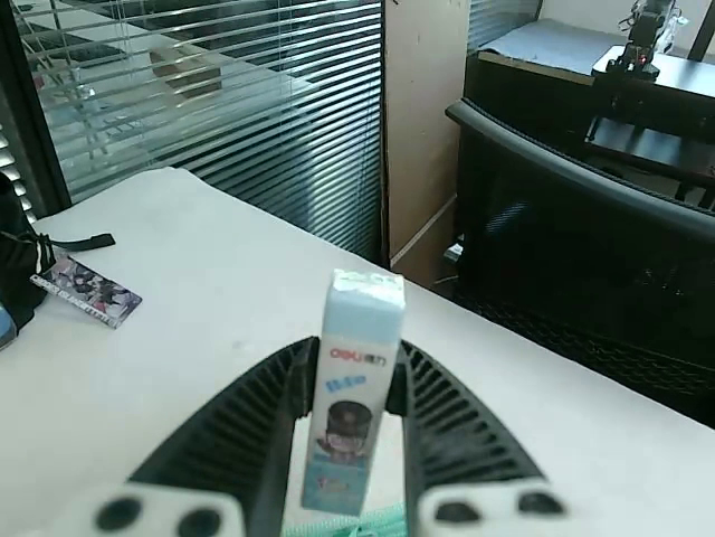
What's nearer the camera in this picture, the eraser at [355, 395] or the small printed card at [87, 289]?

eraser

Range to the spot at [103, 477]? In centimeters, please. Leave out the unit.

40.7

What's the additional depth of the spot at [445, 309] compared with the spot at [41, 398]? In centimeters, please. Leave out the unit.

15.8

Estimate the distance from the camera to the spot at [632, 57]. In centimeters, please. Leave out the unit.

128.3

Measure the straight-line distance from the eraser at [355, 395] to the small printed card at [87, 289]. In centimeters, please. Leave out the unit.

50.9

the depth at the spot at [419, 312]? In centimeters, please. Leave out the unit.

60.4

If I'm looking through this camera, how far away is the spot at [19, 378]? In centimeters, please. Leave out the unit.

47.0

